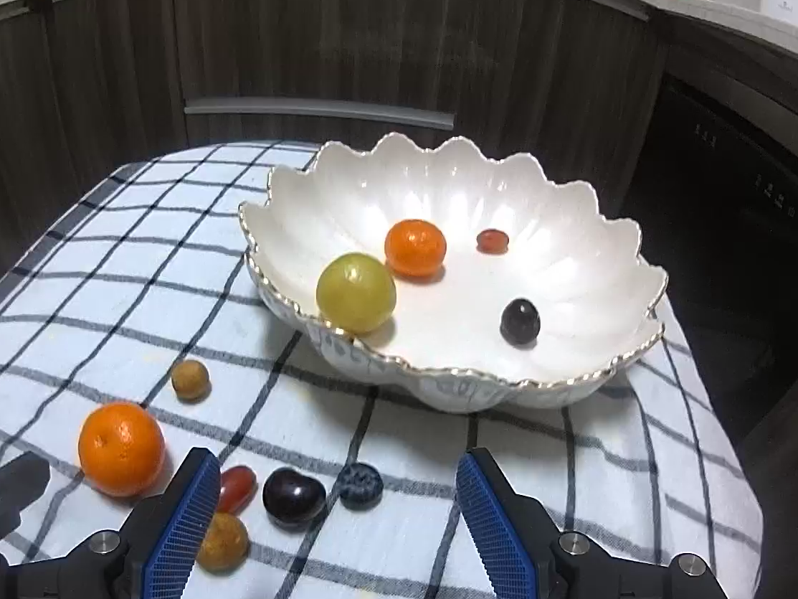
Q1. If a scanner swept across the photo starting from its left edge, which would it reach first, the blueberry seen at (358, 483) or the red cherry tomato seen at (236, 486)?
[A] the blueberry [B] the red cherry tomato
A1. B

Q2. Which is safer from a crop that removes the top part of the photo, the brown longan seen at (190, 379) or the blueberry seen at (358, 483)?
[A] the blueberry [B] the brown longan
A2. A

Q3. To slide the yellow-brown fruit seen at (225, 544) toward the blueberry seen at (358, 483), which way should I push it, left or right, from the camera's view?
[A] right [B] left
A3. A

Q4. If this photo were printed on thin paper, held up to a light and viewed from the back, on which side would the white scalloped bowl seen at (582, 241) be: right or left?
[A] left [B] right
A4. A

